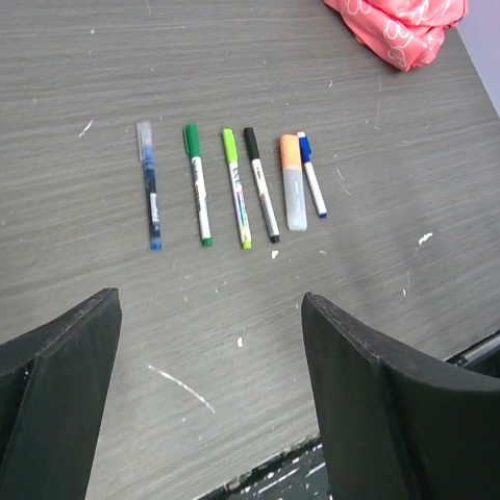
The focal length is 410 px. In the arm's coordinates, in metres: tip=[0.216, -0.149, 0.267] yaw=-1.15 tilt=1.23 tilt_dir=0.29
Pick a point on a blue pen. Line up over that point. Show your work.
Blue pen: pixel (145, 138)
Spot straight below the gripper: (116, 351)
Error right in the image ≈ 0.009 m
Error up in the image ≈ 0.217 m
Image right, in the arm's axes = (cos(yaw), sin(yaw)) = (cos(-1.15), sin(-1.15)) = (0.408, -0.913)
Image up, in the arm's axes = (-sin(yaw), cos(yaw)) = (0.913, 0.408)
Move = error right × image right + error up × image up = 0.009 × (0.408, -0.913) + 0.217 × (0.913, 0.408) = (0.202, 0.080) m
New position = tip + move = (0.216, -0.149) + (0.202, 0.080) = (0.418, -0.069) m
Length of the move = √(0.202² + 0.080²) = 0.217 m
Lined up already (within 0.02 m)? 0.217 ≥ 0.02, so no
